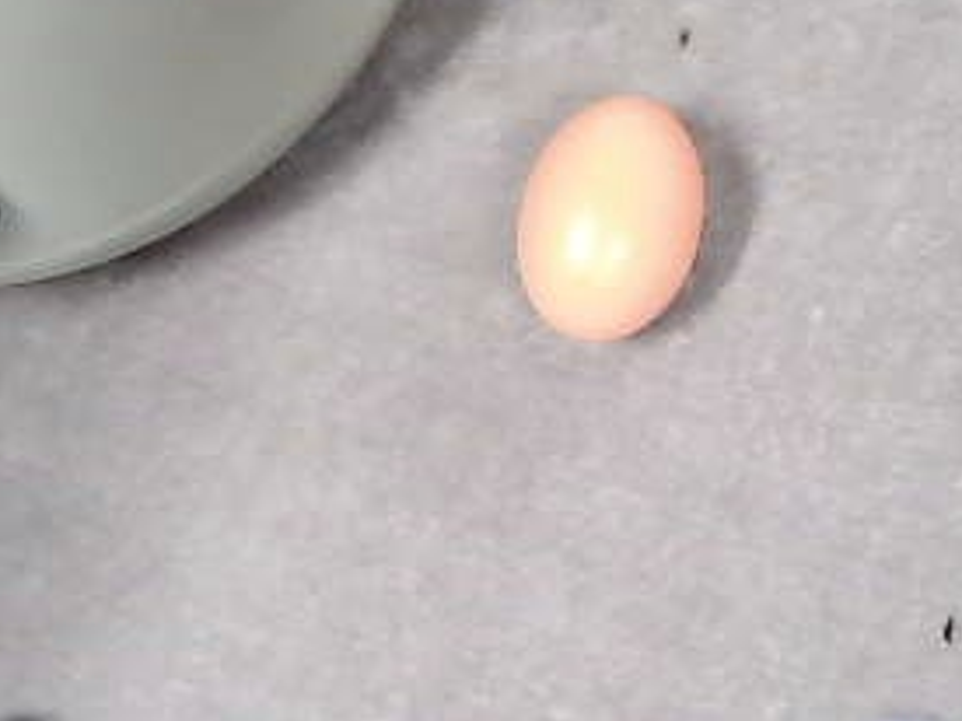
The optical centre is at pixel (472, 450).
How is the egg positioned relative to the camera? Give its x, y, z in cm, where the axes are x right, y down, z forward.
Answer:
3.4, -5.9, 35.9
